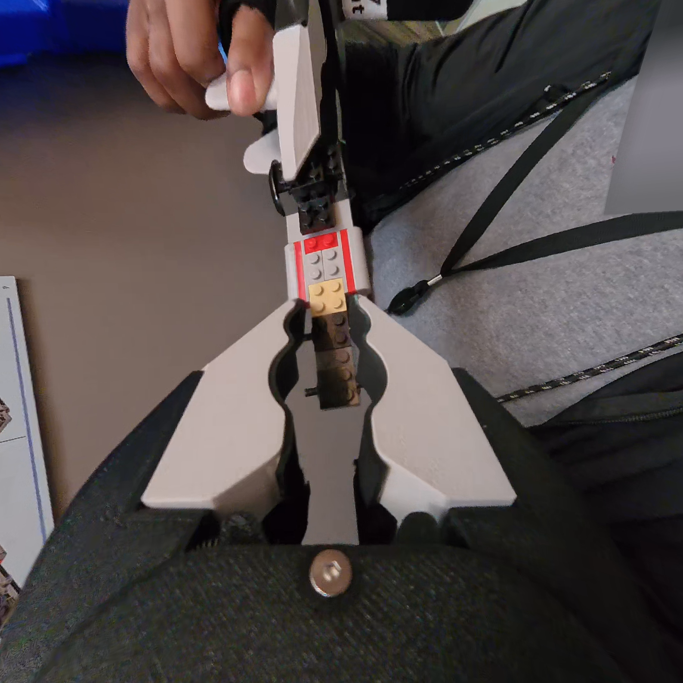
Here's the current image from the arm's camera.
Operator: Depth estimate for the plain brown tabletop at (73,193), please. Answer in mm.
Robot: Approximately 240 mm
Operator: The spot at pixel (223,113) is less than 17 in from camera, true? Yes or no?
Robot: Yes
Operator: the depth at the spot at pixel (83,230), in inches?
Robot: Approximately 9.2 in
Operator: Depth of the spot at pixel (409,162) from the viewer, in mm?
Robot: Approximately 379 mm
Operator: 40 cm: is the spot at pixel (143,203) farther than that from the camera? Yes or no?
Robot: No
